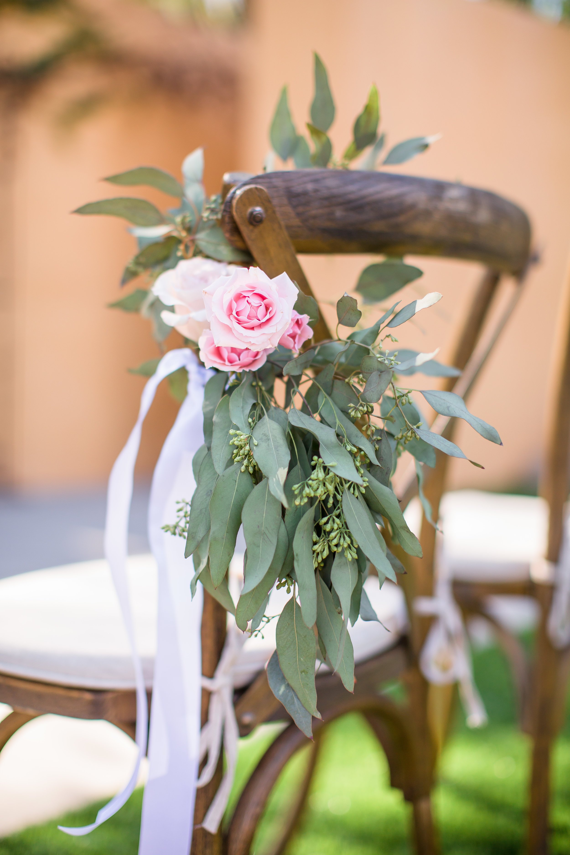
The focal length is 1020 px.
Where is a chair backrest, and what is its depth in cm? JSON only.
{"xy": [382, 231], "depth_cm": 85.4}
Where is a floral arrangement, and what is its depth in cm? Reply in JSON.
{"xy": [289, 409], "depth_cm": 80.0}
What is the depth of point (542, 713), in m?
1.359
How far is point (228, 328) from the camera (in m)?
0.750
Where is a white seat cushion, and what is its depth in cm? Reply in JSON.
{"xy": [492, 535], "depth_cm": 156.3}
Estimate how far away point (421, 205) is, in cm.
87.1
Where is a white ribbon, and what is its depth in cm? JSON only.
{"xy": [220, 726], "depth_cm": 88.6}
